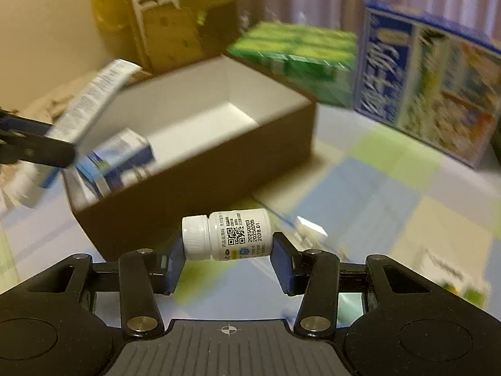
What's the minimum gripper opening that fits around the small white pill bottle (inches)? No need to be exact. Leave out the unit.
1
Estimate how far from the lens the tube is. (in inches) No need to be exact. Leave out the unit.
8
Compare the depth of the box and the small white pill bottle. Which is farther?
box
